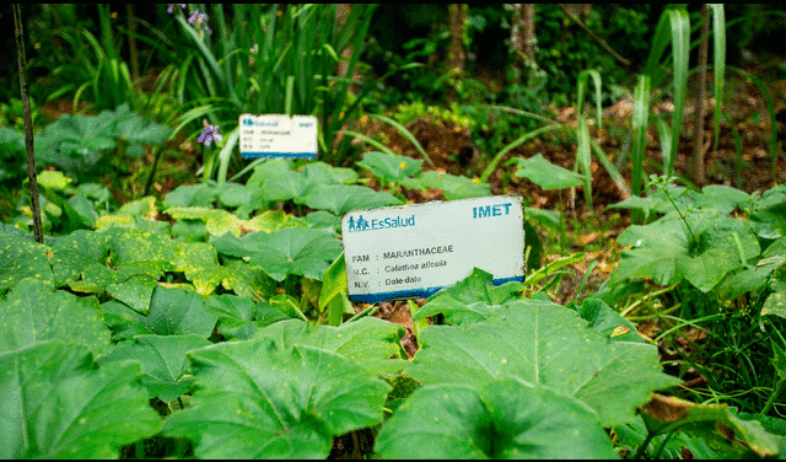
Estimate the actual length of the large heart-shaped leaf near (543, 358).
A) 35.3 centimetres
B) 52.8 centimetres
A
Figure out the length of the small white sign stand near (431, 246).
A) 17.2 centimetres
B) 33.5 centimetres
B
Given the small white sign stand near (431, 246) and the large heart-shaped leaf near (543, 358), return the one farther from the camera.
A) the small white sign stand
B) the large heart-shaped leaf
A
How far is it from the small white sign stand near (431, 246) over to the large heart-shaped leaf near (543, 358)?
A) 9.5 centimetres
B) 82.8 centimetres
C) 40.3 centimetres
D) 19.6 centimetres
C
